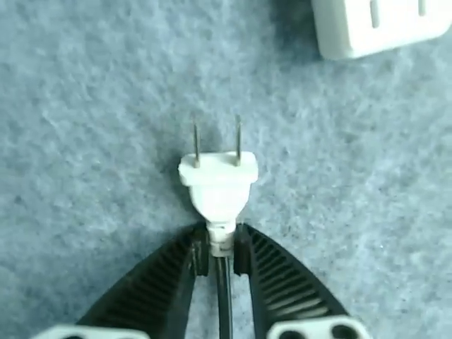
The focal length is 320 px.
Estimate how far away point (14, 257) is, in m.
0.11
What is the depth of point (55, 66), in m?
0.09
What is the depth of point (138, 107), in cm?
9.8
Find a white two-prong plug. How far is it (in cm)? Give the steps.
Pixel: (219, 179)
Opposite edges: (190, 198), (257, 170)
Size in the image = √((257 − 190)² + (198 − 170)²) = 73 px
True size ≈ 2.3 cm
Distance = focal length × true size ÷ size in the image = 320 × 2.3 ÷ 73 = 10.1 cm
